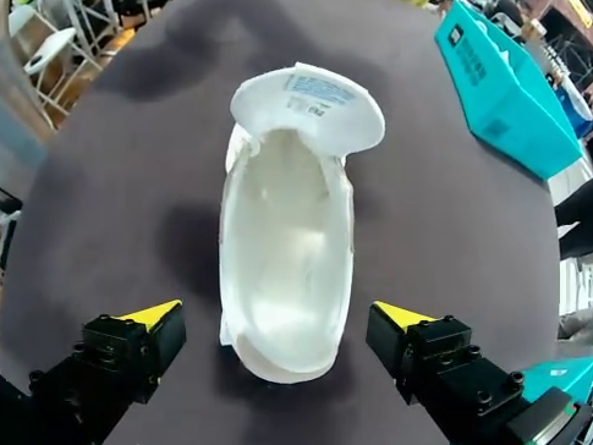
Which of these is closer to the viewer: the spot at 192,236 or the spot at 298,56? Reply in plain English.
The spot at 192,236 is closer.
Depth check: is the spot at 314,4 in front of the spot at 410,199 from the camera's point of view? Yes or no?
no
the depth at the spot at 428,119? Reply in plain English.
About 35.0 centimetres from the camera.
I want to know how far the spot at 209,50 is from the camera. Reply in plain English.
31.9 centimetres.
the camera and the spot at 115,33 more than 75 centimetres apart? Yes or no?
yes
